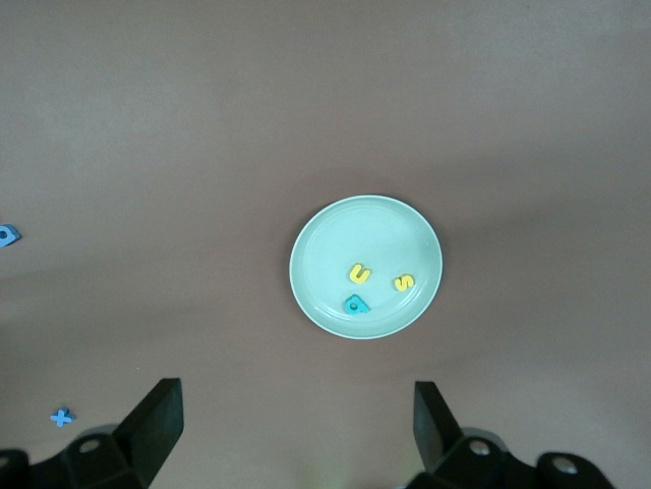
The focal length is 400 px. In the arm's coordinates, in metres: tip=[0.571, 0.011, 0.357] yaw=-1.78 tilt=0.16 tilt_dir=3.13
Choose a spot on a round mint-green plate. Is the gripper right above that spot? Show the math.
Round mint-green plate: pixel (316, 234)
Where the gripper would land: (307, 220)
Offset right in the image ~ 0.010 m
Offset up in the image ~ -0.020 m
Image right, in the arm's axes = (cos(yaw), sin(yaw)) = (cos(-1.78), sin(-1.78)) = (-0.208, -0.978)
Image up, in the arm's axes = (-sin(yaw), cos(yaw)) = (0.978, -0.208)
Move = offset right * image right + offset up * image up = 0.010 * (-0.208, -0.978) + (-0.020) * (0.978, -0.208) = (-0.022, -0.006) m
New position = tip + move = (0.571, 0.011) + (-0.022, -0.006) = (0.549, 0.005) m
Distance to move = sqrt((-0.022)**2 + (-0.006)**2) = 0.023 m
Lined up (within 0.02 m)? 0.023 >= 0.02, so no
